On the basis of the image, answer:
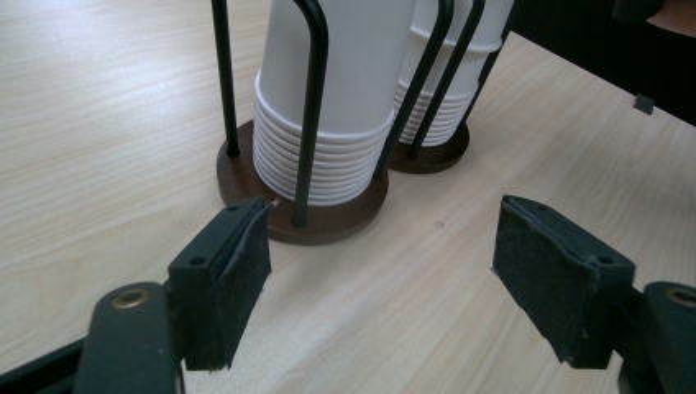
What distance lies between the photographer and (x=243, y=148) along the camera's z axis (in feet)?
0.740

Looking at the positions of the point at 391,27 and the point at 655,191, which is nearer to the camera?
the point at 391,27

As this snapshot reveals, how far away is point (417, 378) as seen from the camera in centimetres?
16.7

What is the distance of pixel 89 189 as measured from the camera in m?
0.195

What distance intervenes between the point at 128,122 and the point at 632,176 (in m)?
0.417

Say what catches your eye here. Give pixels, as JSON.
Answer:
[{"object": "black wire holder", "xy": [312, 105]}]

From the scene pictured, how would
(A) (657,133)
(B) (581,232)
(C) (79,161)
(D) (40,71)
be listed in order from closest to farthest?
(B) (581,232) < (C) (79,161) < (D) (40,71) < (A) (657,133)

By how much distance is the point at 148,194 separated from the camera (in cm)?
20.1

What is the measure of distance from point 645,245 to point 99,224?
36.2 cm

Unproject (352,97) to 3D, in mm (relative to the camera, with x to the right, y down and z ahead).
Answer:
(2, -44, 158)

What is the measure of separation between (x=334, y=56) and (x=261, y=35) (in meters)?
0.241

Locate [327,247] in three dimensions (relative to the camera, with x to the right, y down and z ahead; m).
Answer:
(-0.012, 0.028, 0.204)

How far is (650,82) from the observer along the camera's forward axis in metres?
0.476

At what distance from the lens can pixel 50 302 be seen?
155 mm

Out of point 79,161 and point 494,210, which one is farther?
point 494,210

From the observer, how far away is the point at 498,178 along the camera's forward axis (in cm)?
27.9

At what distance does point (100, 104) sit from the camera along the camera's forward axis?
0.240 m

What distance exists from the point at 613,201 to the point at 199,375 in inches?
12.78
